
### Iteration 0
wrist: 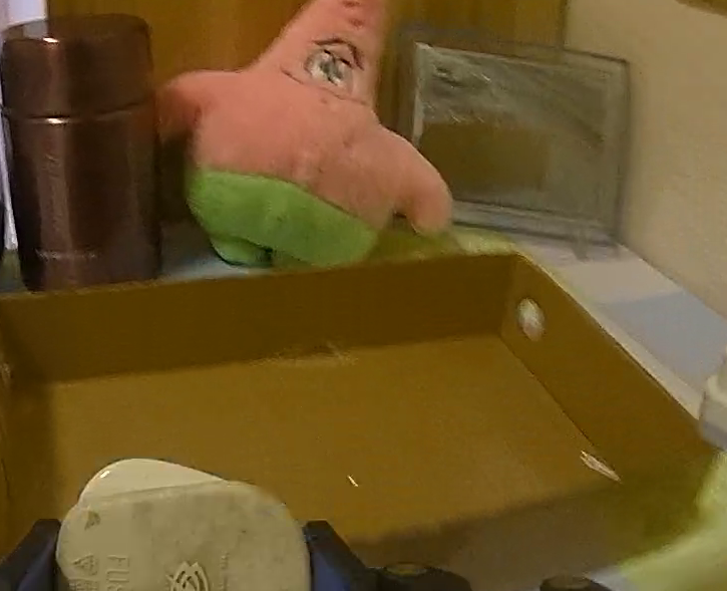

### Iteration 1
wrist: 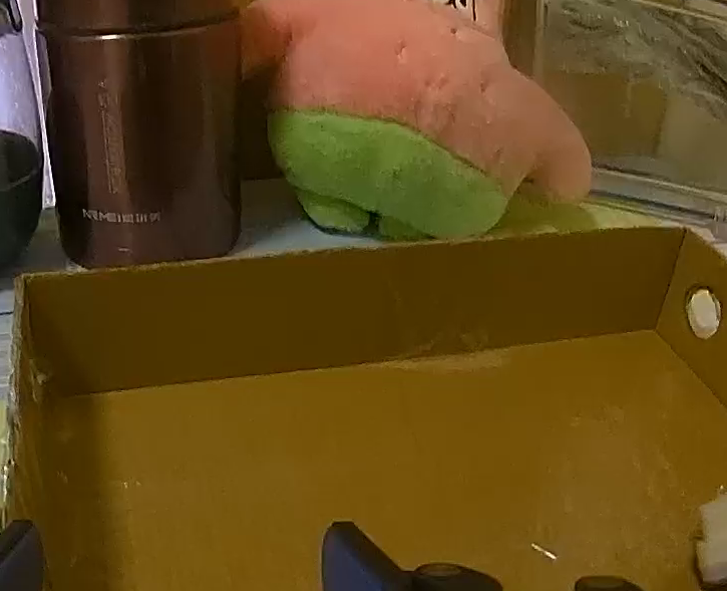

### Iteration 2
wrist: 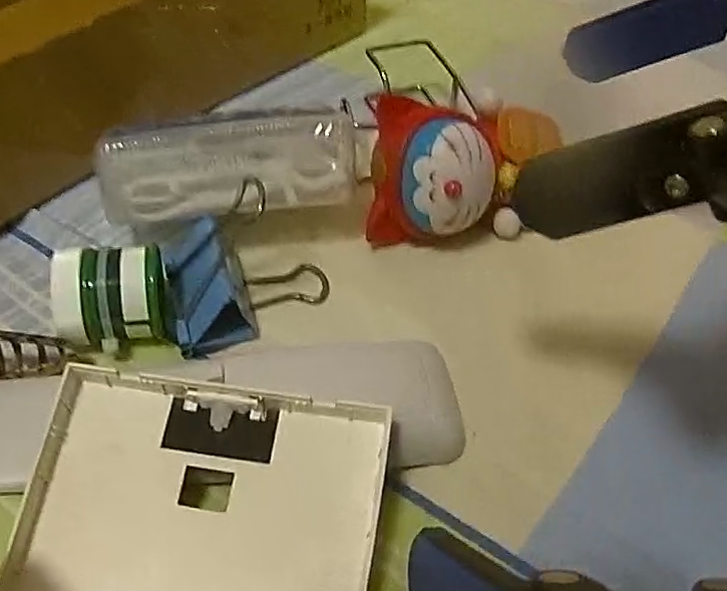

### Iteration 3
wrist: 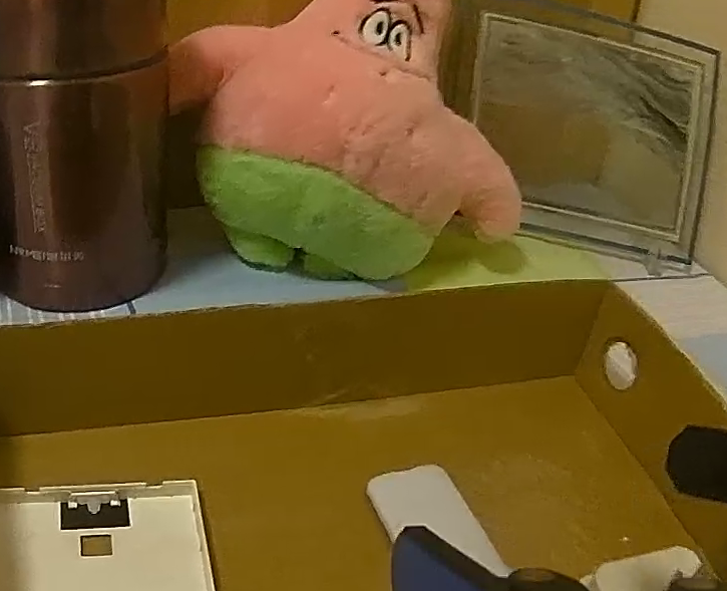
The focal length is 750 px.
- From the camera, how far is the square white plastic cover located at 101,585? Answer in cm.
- 25.4 cm
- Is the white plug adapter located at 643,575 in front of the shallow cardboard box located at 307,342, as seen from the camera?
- yes
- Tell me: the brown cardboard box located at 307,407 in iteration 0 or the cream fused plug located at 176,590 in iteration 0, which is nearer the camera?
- the cream fused plug
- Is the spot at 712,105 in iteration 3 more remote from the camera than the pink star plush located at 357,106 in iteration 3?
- yes
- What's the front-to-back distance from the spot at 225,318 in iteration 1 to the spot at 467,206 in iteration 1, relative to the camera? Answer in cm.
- 12.8 cm
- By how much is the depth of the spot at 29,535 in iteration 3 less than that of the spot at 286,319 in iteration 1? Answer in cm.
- 5.9 cm
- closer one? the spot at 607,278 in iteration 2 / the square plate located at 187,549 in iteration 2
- the square plate located at 187,549 in iteration 2
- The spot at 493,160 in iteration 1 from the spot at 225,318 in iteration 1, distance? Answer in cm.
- 19.9 cm
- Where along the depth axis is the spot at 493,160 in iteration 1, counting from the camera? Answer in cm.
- 42.9 cm
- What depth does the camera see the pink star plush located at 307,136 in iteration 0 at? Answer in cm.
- 51.8 cm
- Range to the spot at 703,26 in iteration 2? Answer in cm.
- 19.1 cm
